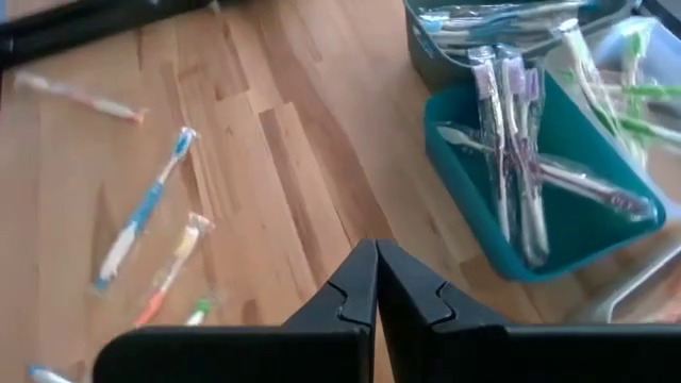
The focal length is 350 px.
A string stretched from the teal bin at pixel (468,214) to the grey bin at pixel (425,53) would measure 17.8 centimetres.
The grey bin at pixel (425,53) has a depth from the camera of 36.8 centimetres.
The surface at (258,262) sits 33.8 centimetres from the camera.
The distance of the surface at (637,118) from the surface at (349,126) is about 28.4 centimetres.
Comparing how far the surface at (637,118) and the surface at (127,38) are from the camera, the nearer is the surface at (637,118).
